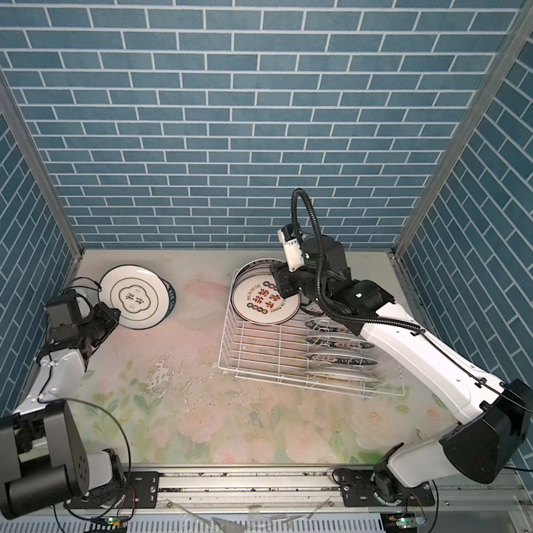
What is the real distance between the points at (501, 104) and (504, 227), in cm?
30.4
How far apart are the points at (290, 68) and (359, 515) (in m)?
1.026
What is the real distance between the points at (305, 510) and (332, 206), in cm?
86.3
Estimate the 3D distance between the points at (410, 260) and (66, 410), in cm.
119.0
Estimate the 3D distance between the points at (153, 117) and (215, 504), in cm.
95.8
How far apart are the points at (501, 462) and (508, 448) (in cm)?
2.3
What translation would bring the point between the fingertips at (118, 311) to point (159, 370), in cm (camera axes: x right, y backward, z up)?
10.1, -4.3, -16.9
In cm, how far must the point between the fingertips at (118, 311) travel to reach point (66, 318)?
22.3
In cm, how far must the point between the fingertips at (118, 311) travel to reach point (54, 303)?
23.4
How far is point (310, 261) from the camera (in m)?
0.573
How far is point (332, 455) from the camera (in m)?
0.805
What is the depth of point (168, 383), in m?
0.914
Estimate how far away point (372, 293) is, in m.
0.546
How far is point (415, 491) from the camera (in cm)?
74.8
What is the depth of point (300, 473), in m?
0.788
